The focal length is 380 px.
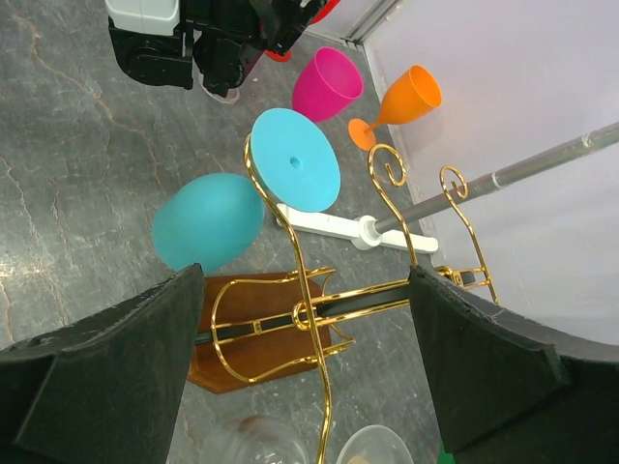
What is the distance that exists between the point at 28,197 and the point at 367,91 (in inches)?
26.56

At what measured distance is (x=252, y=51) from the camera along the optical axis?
36.9cm

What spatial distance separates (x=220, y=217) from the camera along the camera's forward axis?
0.962 feet

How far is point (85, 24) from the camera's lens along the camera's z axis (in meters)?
0.504

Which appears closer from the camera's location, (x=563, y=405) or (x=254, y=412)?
(x=563, y=405)

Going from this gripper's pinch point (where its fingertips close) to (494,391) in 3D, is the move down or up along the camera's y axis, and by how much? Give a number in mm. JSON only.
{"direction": "down", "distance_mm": 18}

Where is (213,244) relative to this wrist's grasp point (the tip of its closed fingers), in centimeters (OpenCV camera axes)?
(-7.6, -0.8, 15.6)

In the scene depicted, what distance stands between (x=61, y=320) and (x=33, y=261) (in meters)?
0.067

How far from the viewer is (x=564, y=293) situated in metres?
0.590

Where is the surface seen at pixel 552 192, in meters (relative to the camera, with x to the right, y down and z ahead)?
(0.389, -0.064, 0.597)

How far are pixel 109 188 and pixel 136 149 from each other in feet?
0.221

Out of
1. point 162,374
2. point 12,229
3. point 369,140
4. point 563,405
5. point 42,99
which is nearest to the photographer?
point 563,405

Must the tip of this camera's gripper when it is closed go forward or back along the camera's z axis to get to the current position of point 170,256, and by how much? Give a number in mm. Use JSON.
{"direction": "forward", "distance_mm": 176}

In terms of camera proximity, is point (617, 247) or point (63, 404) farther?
point (617, 247)

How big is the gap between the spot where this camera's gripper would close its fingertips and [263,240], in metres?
0.409

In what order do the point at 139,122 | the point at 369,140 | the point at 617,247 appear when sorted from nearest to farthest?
the point at 139,122 < the point at 617,247 < the point at 369,140

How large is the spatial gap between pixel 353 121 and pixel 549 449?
0.750m

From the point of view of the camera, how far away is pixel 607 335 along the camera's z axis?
54.8 centimetres

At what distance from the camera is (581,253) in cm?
56.9

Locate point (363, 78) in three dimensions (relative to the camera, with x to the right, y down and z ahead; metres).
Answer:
(0.122, -0.350, 0.851)

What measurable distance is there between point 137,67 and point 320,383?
0.443 meters

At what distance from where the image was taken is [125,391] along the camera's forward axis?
85mm

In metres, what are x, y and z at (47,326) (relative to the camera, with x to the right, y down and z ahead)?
(-0.261, 0.093, 0.372)

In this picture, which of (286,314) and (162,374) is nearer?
(162,374)

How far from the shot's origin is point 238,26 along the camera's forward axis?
328 millimetres

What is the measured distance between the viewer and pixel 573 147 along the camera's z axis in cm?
40.3

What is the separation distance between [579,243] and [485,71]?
0.345m
